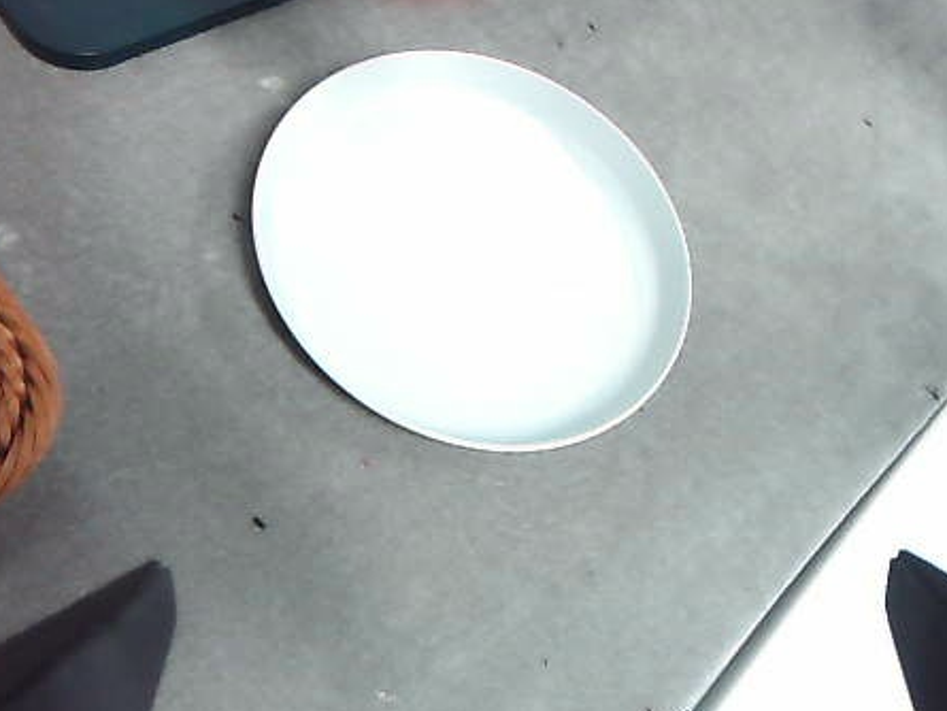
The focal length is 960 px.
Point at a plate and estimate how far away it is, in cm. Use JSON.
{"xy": [473, 247], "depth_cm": 41.1}
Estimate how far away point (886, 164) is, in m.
0.533
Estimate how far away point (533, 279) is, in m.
0.415
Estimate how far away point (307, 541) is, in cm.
33.9
